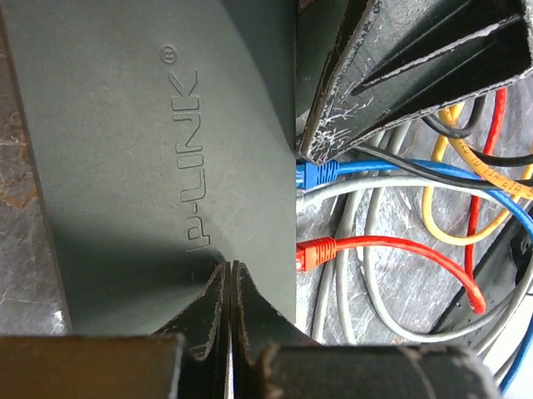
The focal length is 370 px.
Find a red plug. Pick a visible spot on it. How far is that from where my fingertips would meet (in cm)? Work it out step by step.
Where the fingertips would meet: at (230, 271), depth ≈ 14.9 cm
Red plug: at (315, 252), depth ≈ 18.9 cm
Forward = object depth - fingertip depth = 18.9 - 14.9 = 4.0 cm
Right of the fingertips ≈ 4.3 cm
Down from the fingertips ≈ -0.5 cm
Total distance = √(forward² + right² + down²) = √(4.0² + 4.3² + (-0.5)²) = 5.9 cm
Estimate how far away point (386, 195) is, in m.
0.241
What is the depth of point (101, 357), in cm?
3.3
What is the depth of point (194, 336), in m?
0.079
